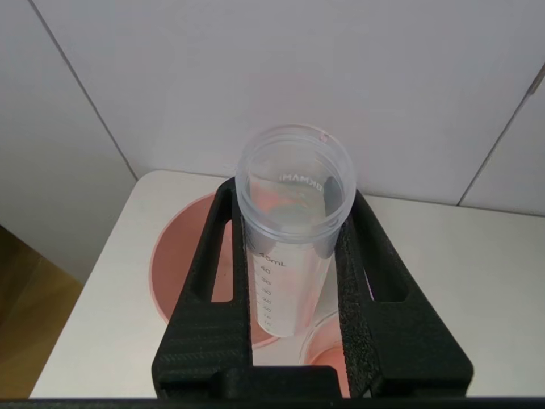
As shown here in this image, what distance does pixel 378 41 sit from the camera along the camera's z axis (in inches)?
10.67

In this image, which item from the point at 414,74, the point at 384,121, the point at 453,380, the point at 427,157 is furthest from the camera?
the point at 427,157

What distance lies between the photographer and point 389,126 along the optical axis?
1.113 ft

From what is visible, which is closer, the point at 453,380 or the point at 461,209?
the point at 453,380

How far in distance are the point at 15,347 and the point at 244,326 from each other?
1.394 meters

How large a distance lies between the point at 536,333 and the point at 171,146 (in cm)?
40.5

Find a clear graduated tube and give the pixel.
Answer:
[292,227]

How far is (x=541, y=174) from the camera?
0.356 metres

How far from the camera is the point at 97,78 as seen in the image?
0.342 m

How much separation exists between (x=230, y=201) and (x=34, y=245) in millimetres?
823

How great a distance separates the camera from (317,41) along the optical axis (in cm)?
27.8

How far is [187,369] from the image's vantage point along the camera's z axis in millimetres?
66

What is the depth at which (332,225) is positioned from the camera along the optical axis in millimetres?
101

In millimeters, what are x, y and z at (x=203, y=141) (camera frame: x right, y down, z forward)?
(-76, -69, 399)

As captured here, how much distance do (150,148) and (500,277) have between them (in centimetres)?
39.5

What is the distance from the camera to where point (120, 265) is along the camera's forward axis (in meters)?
0.405

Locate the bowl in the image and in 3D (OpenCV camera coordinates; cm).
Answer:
(175,267), at (-9.2, 6.0, 34.2)

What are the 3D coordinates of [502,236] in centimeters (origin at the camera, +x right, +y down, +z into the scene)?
(24.0, 3.3, 39.1)

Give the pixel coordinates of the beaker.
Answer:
(322,352)

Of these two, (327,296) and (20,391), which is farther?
(20,391)
